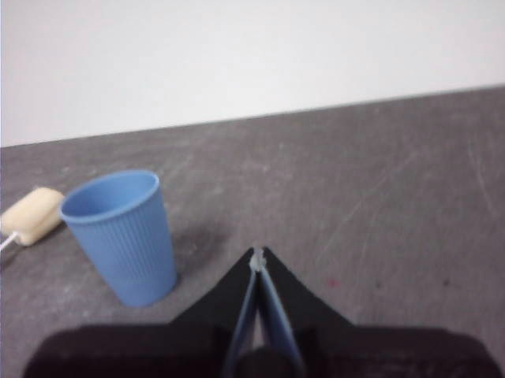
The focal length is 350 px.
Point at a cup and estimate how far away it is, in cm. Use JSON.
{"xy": [122, 237], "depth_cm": 27.7}
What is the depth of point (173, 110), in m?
0.805
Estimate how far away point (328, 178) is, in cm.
47.6
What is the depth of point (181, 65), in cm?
74.8
